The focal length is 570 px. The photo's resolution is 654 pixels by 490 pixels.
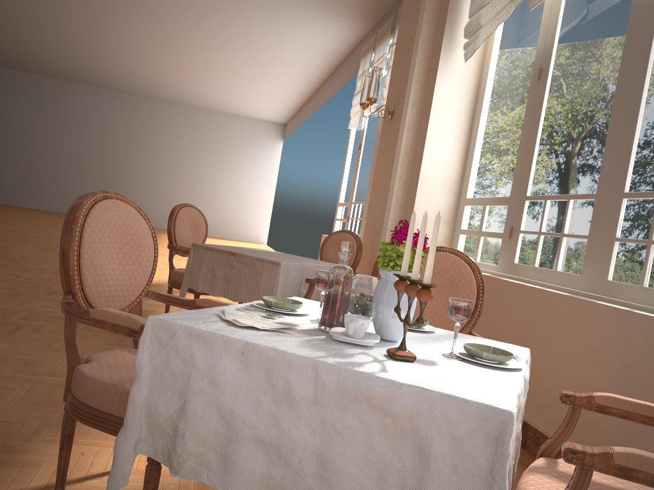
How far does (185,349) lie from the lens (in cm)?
120

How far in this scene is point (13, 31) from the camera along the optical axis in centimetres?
1234

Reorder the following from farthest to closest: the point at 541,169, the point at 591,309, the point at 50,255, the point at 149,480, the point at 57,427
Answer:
the point at 50,255 → the point at 541,169 → the point at 591,309 → the point at 57,427 → the point at 149,480

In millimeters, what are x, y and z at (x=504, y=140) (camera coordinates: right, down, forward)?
(1202, -757, 3827)

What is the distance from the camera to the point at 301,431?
3.58 feet

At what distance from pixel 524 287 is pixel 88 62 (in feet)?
46.0

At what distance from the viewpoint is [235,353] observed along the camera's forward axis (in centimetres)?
116

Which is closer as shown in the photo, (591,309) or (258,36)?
(591,309)

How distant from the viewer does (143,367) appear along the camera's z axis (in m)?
1.23

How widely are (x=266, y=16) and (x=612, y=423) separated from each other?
320 inches

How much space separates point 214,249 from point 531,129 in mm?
2136

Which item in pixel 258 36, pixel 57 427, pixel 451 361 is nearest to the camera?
pixel 451 361

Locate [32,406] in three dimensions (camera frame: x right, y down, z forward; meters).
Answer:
(-1.22, 0.64, 2.34)

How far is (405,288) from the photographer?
1.21m

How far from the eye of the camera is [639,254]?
2.48 meters

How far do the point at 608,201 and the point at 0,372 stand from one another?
300 cm

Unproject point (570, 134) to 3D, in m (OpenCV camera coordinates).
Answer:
(1.34, -0.65, 3.11)

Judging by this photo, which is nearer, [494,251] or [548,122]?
[548,122]

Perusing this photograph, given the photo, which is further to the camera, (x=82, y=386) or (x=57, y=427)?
(x=57, y=427)

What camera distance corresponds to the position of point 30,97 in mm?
16971

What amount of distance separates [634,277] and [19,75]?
18591 millimetres

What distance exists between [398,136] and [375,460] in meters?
3.70

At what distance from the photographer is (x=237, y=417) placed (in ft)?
3.72
